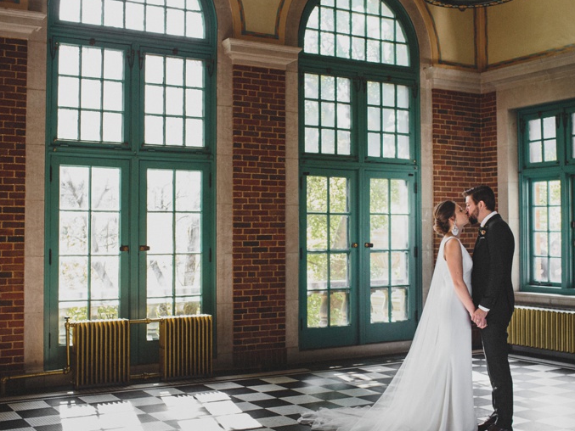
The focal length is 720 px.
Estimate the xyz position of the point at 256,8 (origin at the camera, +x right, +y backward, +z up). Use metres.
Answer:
(-0.34, -8.06, 2.32)

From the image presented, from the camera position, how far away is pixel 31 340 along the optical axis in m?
6.88

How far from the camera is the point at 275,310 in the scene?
8.07 meters

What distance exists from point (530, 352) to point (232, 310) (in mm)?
3766

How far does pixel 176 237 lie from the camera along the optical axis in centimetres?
765

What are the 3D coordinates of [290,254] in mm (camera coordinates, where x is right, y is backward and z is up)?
(31, -8184, -439)

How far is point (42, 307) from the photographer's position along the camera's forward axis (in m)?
6.93

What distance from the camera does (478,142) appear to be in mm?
9620

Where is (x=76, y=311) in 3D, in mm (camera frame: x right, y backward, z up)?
(-2069, -7174, -947)

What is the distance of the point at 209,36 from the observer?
789cm

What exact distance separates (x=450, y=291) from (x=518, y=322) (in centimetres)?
405

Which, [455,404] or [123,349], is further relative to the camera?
[123,349]

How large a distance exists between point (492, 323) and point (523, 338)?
13.0 feet

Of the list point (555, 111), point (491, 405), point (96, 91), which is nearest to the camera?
point (491, 405)

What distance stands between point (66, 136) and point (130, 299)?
1.76 meters

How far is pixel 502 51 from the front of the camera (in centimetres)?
938

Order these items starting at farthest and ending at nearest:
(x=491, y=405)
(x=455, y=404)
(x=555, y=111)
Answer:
1. (x=555, y=111)
2. (x=491, y=405)
3. (x=455, y=404)

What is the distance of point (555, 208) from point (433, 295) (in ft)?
14.1

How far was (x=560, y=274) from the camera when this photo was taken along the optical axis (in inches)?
342

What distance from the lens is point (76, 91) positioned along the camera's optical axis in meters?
7.26

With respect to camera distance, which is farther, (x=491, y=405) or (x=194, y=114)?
(x=194, y=114)

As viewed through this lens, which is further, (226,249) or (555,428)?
(226,249)

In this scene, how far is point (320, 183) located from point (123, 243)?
8.03 ft
